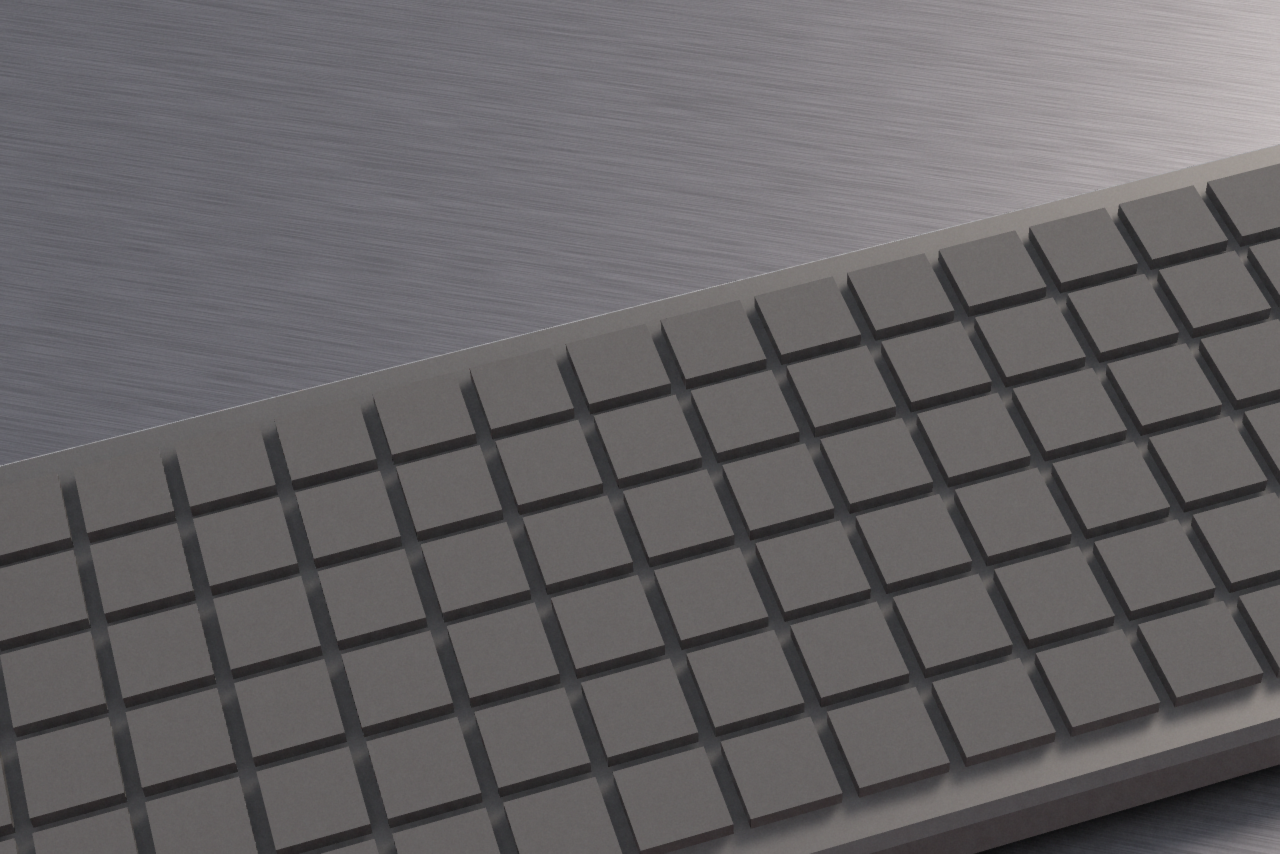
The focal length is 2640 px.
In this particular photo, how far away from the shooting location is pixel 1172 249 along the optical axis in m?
0.514

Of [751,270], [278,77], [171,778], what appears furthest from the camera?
[278,77]

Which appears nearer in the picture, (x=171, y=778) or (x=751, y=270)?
(x=171, y=778)

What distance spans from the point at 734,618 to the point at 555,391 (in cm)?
6.2

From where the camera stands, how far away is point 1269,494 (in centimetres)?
47.4

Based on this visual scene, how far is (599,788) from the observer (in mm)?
440

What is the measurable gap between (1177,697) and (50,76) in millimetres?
288

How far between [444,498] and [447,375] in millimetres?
30

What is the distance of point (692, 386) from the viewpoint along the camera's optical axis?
1.638ft

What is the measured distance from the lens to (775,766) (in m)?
0.441

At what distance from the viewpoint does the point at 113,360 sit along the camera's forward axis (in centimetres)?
52.9

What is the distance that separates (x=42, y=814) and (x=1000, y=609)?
16.8 cm

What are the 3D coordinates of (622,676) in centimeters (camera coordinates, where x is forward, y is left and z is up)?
(45.4, 0.3, -4.3)

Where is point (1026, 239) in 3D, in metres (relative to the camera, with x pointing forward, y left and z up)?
(0.521, -0.076, 0.037)

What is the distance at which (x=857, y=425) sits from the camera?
492 mm

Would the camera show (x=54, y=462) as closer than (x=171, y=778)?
No

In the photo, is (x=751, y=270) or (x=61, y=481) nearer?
(x=61, y=481)

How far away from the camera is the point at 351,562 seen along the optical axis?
0.476 m

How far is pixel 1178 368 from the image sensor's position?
0.494 meters

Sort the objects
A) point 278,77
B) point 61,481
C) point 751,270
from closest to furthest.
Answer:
point 61,481 < point 751,270 < point 278,77

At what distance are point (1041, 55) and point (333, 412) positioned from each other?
0.602 feet

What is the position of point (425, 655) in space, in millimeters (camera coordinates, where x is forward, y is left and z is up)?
(458, 37, -40)

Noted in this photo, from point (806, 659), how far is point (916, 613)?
0.022 meters
